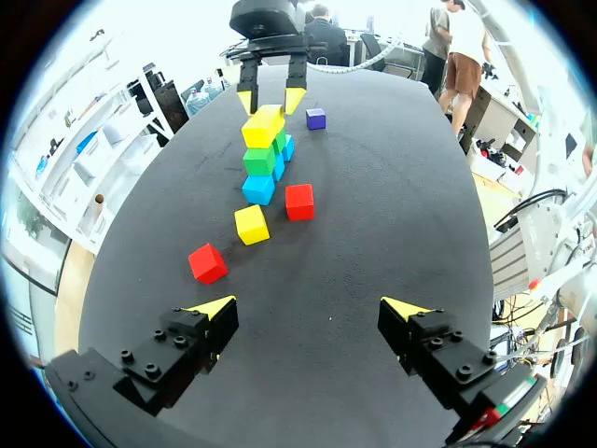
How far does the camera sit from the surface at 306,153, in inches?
11.7 inches
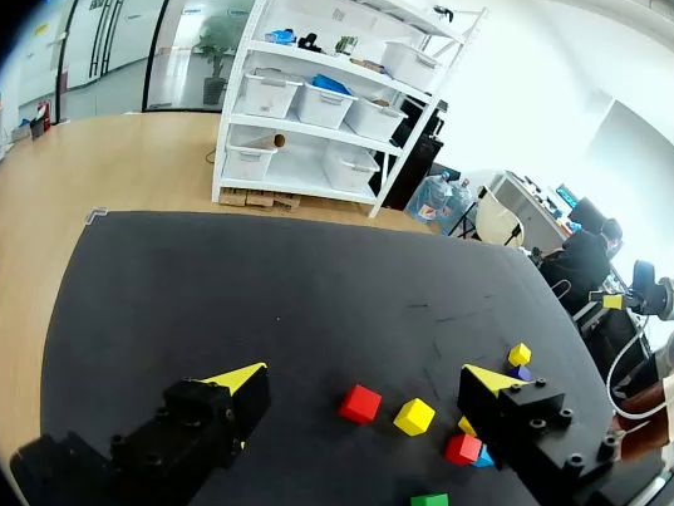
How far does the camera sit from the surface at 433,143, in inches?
68.6 inches
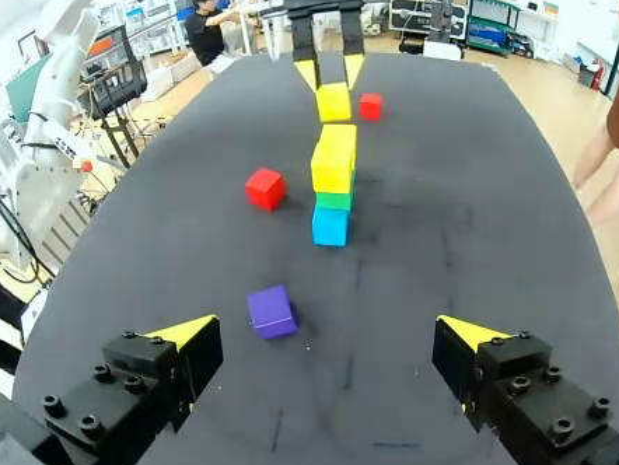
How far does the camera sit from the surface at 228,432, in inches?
7.3 inches
